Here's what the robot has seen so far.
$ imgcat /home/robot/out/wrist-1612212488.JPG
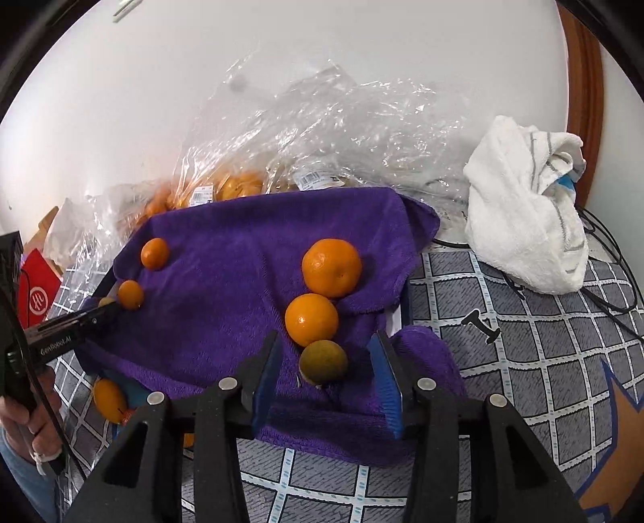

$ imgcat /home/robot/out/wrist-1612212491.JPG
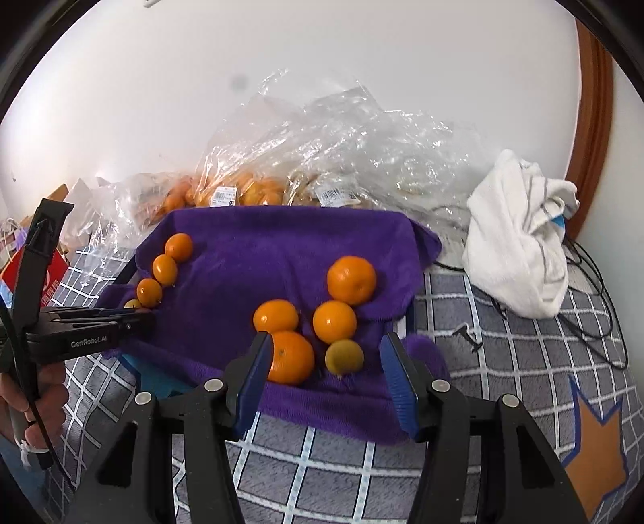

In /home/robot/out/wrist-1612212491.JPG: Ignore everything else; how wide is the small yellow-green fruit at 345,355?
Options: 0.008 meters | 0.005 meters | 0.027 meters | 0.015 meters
0.027 meters
